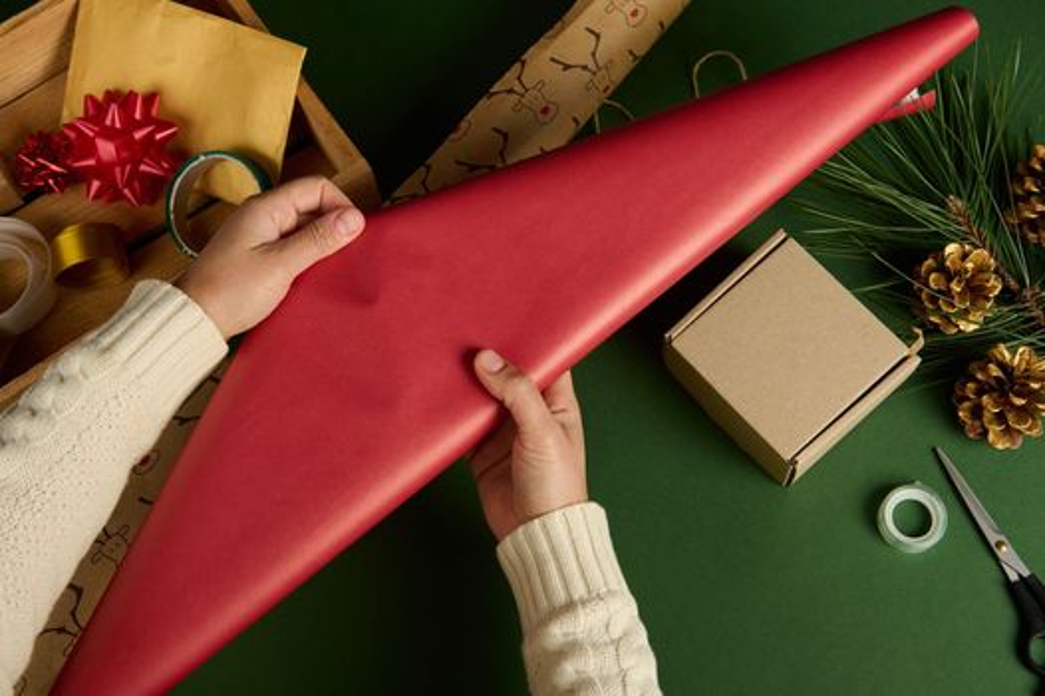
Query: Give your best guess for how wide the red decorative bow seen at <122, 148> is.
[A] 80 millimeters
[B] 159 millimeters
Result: [A] 80 millimeters
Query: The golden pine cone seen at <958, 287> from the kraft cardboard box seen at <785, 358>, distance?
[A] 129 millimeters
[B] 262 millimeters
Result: [A] 129 millimeters
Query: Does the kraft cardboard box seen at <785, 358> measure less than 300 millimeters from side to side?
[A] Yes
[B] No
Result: [A] Yes
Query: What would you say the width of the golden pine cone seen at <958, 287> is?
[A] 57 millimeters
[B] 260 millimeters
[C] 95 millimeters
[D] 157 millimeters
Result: [A] 57 millimeters
